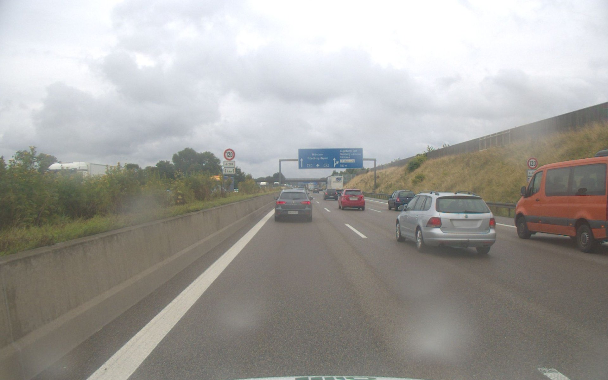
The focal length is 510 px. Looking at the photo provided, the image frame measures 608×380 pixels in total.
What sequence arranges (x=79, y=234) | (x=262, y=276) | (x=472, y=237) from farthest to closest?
1. (x=472, y=237)
2. (x=262, y=276)
3. (x=79, y=234)

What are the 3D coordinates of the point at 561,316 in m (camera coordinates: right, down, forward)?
(3.11, 1.52, 6.30)

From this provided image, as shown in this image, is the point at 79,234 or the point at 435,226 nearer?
the point at 79,234

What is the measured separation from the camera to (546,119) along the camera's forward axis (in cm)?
5259

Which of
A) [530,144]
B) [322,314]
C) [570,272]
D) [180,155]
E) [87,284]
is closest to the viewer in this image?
[87,284]

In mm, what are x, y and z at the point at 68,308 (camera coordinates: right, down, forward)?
(-2263, 1093, 4812)

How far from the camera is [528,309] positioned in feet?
21.8

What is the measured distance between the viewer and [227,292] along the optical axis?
7.58 m

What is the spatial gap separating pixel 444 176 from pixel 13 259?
67.6 meters

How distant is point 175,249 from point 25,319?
501cm

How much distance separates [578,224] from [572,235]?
63cm

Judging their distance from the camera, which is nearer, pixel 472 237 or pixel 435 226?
pixel 472 237

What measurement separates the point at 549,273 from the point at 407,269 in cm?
264

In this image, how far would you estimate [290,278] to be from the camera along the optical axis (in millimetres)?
8691

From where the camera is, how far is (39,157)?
25.6 ft

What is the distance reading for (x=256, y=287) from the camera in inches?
308

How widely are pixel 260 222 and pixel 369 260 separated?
11.7 metres

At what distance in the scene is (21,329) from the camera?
13.0 feet

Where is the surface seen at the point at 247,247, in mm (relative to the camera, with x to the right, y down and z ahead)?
(-1571, 1472, 13149)

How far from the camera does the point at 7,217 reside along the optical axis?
23.3 ft

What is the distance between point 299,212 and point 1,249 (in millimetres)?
17007

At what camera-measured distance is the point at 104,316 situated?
5423 mm
